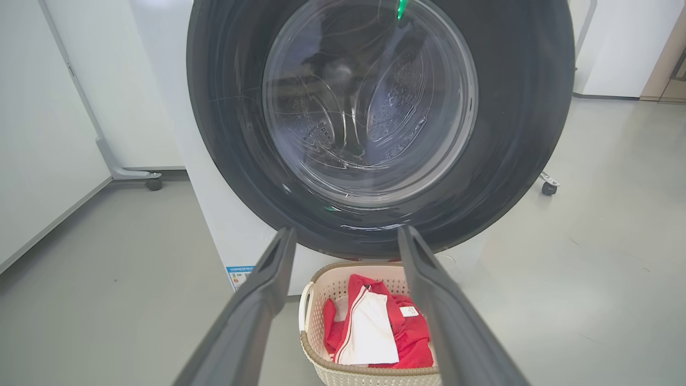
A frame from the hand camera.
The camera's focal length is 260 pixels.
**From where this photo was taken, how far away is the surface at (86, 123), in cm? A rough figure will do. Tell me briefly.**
Roughly 81 cm.

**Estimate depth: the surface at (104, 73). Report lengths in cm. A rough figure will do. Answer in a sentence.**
The camera is 76 cm from the surface at (104, 73).

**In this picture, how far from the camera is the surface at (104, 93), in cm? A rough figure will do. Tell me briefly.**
Approximately 79 cm.

